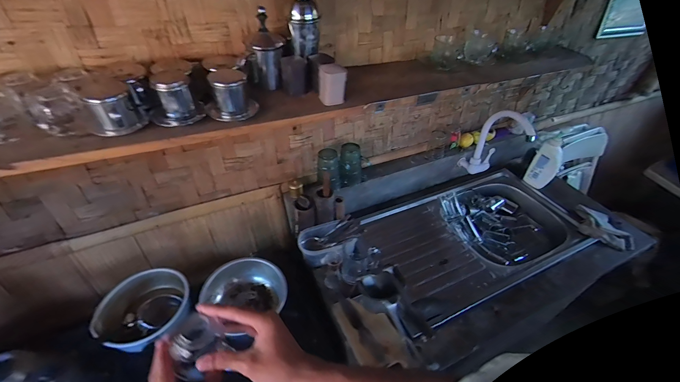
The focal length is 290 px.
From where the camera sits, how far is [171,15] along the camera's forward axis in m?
0.594

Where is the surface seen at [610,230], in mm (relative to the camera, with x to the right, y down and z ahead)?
(888, 130, 964)

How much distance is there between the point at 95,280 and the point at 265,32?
77.5cm

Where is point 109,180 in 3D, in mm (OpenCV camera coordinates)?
(-547, -25, 697)

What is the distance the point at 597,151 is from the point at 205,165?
1755mm

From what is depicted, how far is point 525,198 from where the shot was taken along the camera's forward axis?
1135 mm

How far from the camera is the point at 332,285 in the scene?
80.7cm

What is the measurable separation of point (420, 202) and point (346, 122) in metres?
0.404

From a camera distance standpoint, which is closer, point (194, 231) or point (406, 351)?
point (406, 351)

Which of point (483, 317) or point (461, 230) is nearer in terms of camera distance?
point (483, 317)

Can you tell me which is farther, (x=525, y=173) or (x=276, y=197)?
(x=525, y=173)

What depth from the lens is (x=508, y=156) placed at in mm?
1303

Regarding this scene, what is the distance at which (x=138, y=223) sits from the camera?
773 millimetres

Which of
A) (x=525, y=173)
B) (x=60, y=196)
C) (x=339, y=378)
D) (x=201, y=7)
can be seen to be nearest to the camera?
(x=339, y=378)

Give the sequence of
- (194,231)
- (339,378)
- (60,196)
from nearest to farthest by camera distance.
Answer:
(339,378), (60,196), (194,231)

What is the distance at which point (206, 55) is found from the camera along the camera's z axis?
0.648 meters

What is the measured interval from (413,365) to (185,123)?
68.1cm

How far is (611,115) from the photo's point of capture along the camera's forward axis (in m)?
1.591

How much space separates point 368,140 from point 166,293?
740 mm

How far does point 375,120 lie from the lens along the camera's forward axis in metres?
0.966

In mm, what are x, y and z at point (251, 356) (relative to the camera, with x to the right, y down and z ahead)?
(-109, 204, 361)

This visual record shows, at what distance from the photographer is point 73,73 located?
532mm

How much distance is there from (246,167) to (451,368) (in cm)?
72.6
